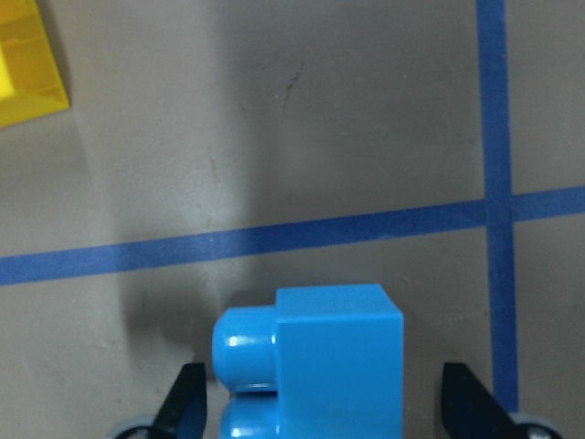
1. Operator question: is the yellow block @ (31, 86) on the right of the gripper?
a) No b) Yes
a)
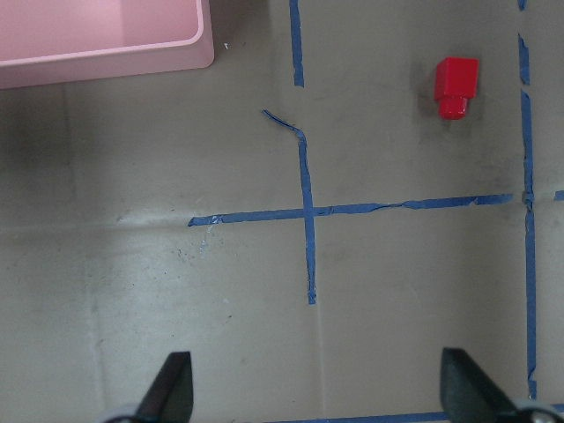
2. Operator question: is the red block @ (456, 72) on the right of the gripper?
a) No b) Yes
b)
